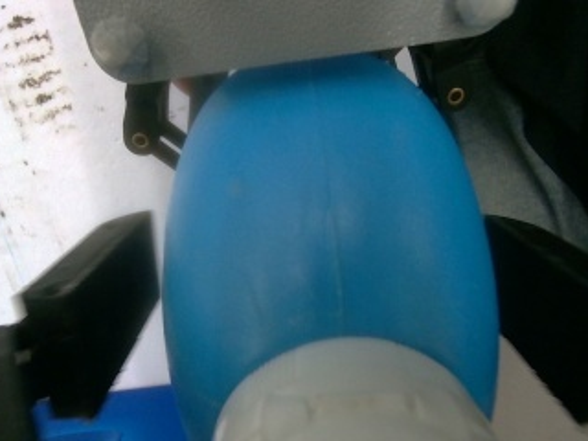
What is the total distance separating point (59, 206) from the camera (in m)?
0.267

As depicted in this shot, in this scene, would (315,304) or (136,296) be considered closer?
(315,304)

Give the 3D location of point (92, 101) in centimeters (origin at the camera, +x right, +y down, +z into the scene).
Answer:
(-12.9, -7.6, 24.9)

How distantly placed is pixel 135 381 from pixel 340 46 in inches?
12.16

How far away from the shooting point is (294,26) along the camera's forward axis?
7.4cm

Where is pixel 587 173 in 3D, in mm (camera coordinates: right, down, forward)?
(238, -38, 334)

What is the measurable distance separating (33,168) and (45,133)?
1.00 inches

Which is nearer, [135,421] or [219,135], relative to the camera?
[219,135]

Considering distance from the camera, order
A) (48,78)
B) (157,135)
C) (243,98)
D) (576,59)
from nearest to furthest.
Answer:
(243,98)
(157,135)
(48,78)
(576,59)

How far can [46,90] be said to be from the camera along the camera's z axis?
0.808ft

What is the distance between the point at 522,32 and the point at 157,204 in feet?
1.023

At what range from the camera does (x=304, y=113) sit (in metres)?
0.079

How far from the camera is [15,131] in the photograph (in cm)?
25.2

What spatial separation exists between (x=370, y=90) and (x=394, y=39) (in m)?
0.010

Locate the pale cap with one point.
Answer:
[355, 394]

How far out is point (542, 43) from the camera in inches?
12.31

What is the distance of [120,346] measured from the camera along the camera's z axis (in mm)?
84

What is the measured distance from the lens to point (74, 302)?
67 mm
